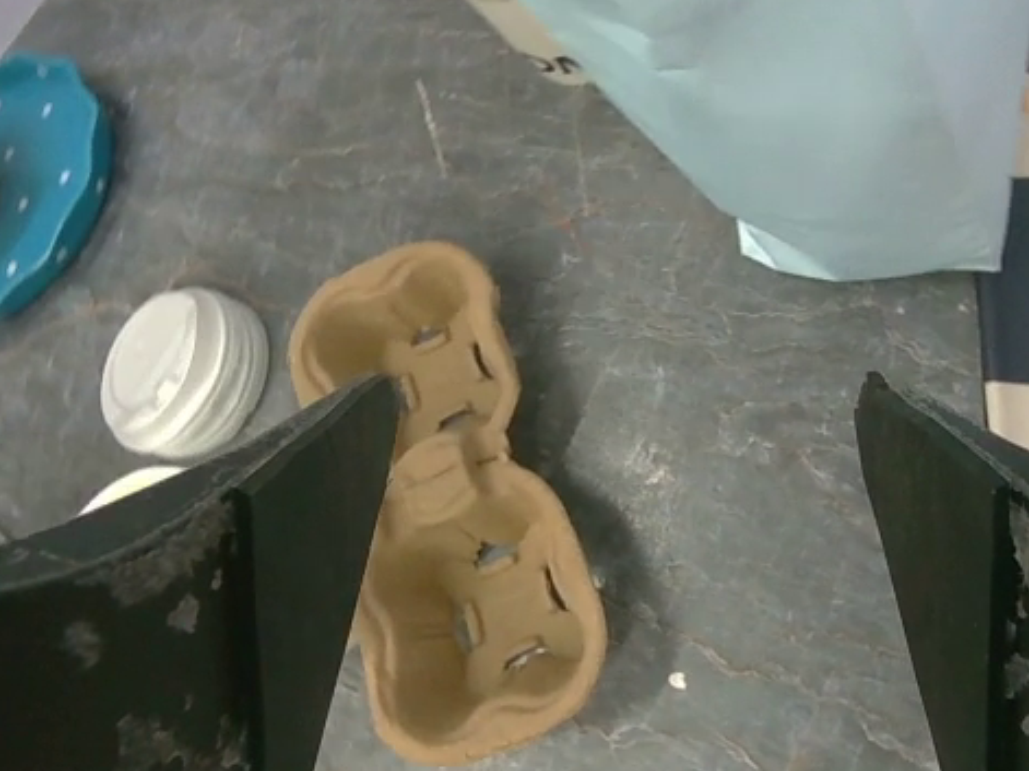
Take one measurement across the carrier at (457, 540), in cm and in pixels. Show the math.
Physical span ≈ 21.2 cm
Edges: (387, 251), (508, 748)
Apparent span = √((508 - 387)² + (748 - 251)²) = 512 px
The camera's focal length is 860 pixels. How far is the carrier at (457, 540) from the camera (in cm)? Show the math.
Distance = focal length × physical span / apparent span = 860 × 21.2 / 512 = 35.6 cm
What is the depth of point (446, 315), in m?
0.419
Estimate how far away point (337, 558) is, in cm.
12.2
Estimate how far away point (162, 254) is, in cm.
50.4
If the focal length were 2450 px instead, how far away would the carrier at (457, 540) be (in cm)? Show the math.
Distance = focal length × physical span / apparent span = 2450 × 21.2 / 512 = 101.4 cm
